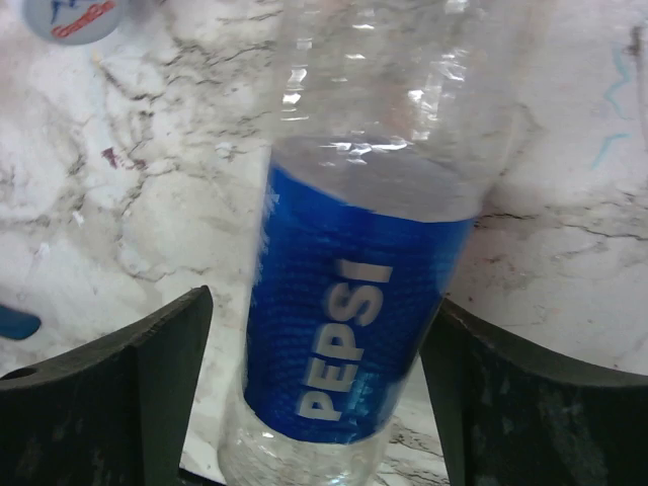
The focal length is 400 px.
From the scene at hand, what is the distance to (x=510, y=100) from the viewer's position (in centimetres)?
11.6

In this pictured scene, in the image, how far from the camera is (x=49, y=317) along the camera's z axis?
0.249m

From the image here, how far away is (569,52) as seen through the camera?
0.349 ft

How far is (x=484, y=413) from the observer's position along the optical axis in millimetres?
86

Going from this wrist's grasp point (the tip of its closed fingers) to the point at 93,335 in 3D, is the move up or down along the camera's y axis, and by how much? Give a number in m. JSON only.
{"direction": "down", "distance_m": 0.035}

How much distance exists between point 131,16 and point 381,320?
0.146m

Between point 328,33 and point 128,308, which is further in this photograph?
point 128,308

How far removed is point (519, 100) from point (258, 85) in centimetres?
8.6

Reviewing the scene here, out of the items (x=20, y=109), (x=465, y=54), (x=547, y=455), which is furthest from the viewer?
(x=20, y=109)

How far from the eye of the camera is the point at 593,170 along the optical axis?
11.5cm

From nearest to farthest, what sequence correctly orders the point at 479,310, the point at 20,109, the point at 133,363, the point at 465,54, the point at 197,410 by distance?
the point at 133,363
the point at 465,54
the point at 479,310
the point at 20,109
the point at 197,410

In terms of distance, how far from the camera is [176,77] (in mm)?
151

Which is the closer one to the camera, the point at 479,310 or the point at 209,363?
the point at 479,310

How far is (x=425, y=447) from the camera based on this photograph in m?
0.180

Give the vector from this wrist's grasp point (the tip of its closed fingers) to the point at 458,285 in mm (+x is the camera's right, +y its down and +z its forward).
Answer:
(53, -5, -5)

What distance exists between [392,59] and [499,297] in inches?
3.48

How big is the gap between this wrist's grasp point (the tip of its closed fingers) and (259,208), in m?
0.043

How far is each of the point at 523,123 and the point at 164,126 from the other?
134 mm

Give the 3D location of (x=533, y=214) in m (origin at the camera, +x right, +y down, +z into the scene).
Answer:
(0.066, -0.010, 0.126)

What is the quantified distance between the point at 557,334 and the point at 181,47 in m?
0.171

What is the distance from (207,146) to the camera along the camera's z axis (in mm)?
158

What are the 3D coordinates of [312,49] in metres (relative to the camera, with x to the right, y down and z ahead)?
(-0.005, -0.065, 0.130)

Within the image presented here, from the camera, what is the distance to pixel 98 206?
193 millimetres

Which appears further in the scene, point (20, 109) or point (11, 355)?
point (11, 355)

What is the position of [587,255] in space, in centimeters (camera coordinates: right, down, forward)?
(8.3, 0.3, 12.5)

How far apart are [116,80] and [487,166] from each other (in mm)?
148

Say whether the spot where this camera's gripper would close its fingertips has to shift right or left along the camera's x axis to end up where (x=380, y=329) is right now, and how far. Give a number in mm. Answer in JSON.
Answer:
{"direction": "right", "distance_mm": 19}
